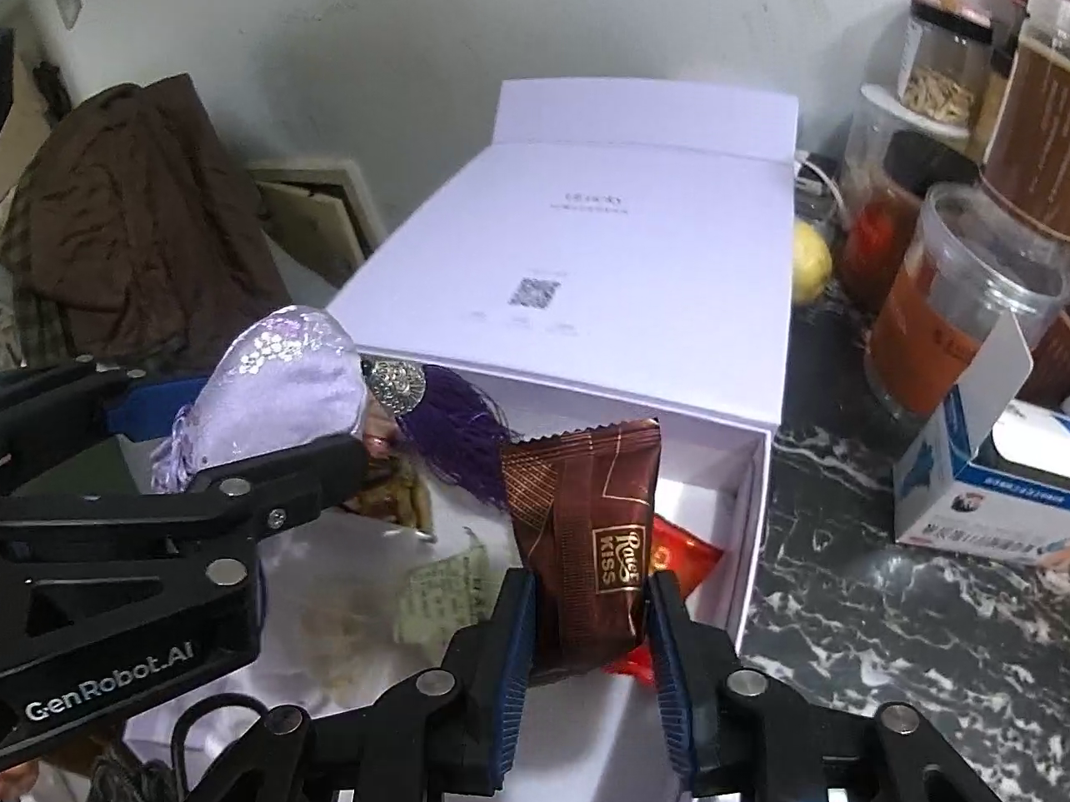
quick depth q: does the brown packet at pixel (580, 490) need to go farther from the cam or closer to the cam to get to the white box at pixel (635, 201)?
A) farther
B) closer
A) farther
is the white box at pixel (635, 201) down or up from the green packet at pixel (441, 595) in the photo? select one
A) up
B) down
A) up
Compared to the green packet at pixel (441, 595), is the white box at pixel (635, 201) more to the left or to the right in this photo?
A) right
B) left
A) right
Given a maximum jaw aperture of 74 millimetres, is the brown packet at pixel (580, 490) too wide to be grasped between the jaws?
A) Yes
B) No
B) No
